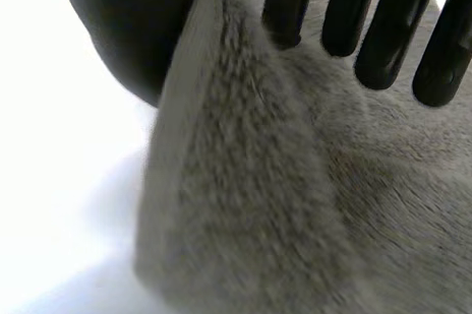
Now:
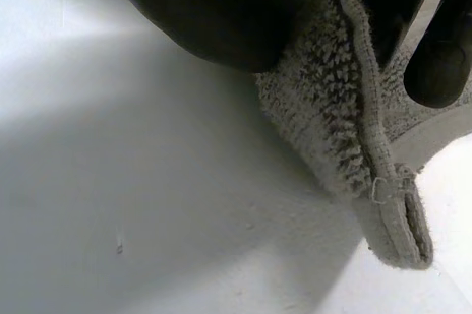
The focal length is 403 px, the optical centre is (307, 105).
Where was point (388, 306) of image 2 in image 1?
out of view
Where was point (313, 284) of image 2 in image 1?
out of view
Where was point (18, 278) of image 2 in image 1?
out of view
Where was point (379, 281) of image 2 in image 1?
out of view
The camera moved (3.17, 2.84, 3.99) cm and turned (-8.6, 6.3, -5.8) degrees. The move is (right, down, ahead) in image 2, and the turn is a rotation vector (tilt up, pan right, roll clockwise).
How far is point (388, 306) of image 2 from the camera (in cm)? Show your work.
Match in image 1: out of view, so can't triangulate
Depth ≈ 13.3 cm
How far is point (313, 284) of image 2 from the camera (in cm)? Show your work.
Match in image 1: out of view, so can't triangulate
Depth ≈ 12.2 cm
